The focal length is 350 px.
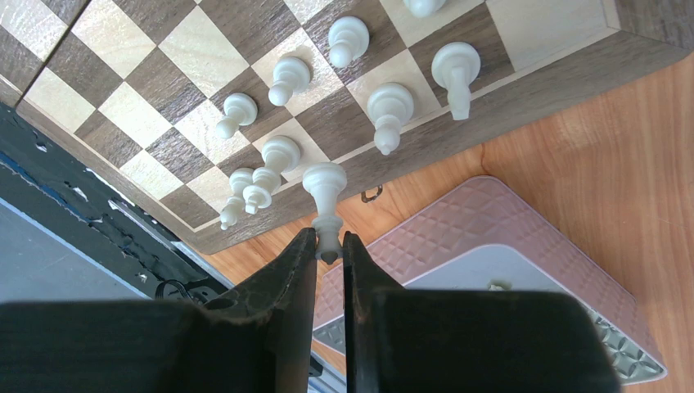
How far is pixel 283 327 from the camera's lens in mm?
71

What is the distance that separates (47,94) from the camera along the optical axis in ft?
0.610

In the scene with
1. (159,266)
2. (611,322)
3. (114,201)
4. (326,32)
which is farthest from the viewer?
(159,266)

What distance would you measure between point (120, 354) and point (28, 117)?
0.790ft

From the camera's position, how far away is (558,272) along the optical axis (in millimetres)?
180

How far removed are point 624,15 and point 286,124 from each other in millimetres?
137

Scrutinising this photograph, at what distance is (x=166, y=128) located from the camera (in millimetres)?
187

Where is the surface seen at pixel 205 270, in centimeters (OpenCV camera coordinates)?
(-13.1, 7.2, 33.2)

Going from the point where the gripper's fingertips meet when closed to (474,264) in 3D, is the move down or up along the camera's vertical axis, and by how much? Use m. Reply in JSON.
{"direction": "down", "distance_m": 0.028}

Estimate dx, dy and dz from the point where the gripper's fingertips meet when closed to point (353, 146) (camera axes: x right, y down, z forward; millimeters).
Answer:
(11, -41, 24)

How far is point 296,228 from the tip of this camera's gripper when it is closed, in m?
0.118

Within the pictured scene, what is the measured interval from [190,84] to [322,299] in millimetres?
181

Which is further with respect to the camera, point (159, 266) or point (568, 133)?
point (159, 266)

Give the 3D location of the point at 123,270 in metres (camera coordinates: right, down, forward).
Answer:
(-0.221, 0.077, 0.351)

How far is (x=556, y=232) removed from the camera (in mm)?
214

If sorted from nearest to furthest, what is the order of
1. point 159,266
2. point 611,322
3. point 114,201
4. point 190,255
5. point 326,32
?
point 326,32 → point 611,322 → point 114,201 → point 190,255 → point 159,266

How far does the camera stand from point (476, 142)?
0.160m

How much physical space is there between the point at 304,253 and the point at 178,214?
0.159m

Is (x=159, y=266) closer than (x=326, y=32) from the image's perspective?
No

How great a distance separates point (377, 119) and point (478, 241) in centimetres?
8.0

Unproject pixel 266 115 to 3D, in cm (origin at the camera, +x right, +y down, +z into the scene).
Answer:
(-3.7, -3.8, 17.0)

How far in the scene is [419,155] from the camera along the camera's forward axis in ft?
0.557

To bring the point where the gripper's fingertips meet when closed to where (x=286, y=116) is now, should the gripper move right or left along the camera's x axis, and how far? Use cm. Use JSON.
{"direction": "left", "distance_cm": 2.2}

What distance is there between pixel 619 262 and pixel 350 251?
0.212m

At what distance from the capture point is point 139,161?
20.8 centimetres

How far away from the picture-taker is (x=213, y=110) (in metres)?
0.174

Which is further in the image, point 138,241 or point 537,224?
point 138,241
